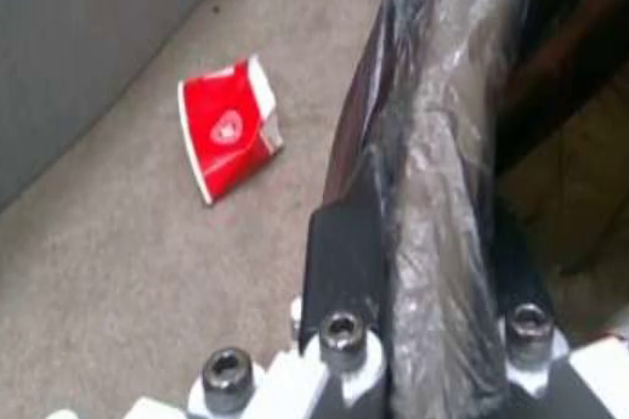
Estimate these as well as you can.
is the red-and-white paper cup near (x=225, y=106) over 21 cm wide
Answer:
no
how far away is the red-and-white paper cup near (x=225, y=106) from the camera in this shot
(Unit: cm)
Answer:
~68.1 cm
